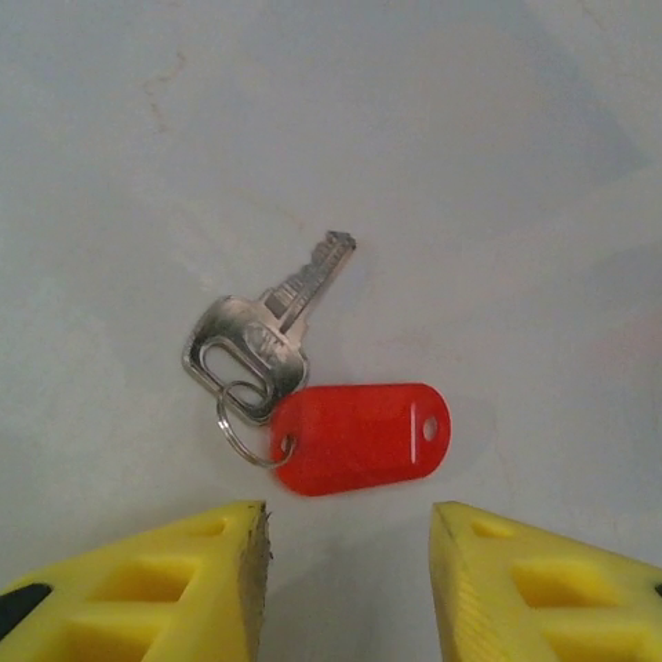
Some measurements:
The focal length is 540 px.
Is it wrong to say that the key at (262, 333) sits left of the red tag at (363, 436) from the camera's point of view?
(A) no
(B) yes
A
Interpolating halfway from the key at (262, 333) toward the red tag at (363, 436), is the new point to the left or right of where you started?
(A) right
(B) left
A
